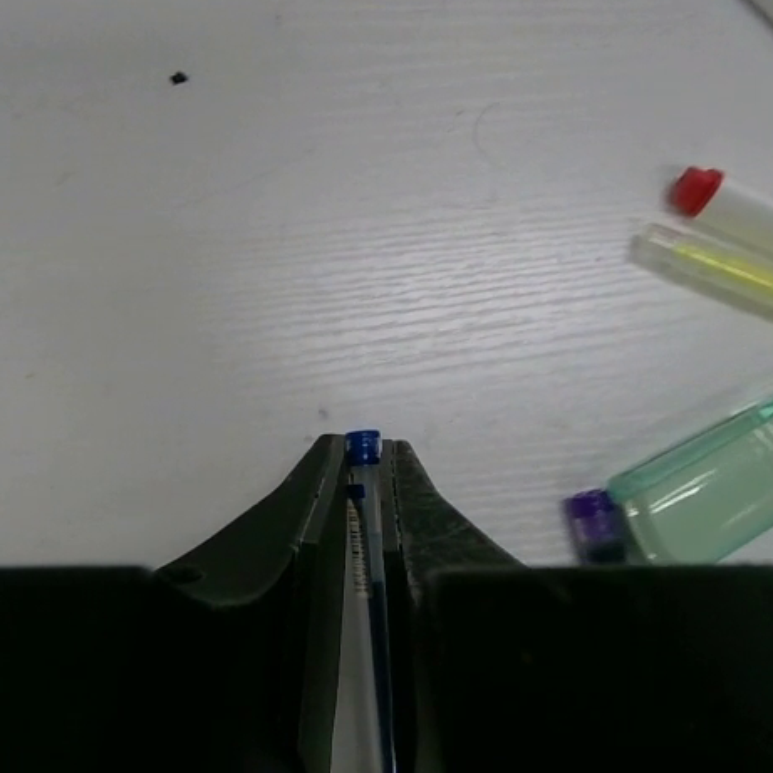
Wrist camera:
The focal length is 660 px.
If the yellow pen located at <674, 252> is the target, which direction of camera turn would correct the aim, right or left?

Right.

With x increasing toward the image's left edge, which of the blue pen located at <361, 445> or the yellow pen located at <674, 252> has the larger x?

The blue pen.

